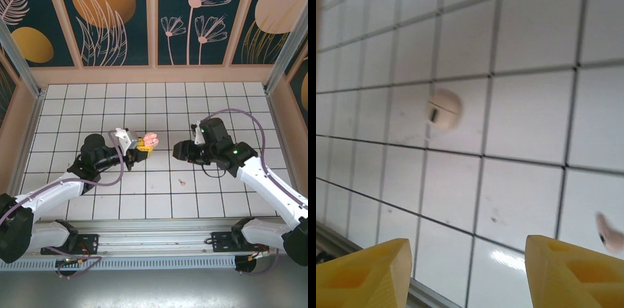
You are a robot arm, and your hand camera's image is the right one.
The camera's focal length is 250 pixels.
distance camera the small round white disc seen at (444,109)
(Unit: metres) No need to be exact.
The small round white disc seen at (444,109) is at a depth of 0.33 m.
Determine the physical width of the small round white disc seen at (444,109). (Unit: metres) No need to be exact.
The small round white disc seen at (444,109) is roughly 0.05 m across.
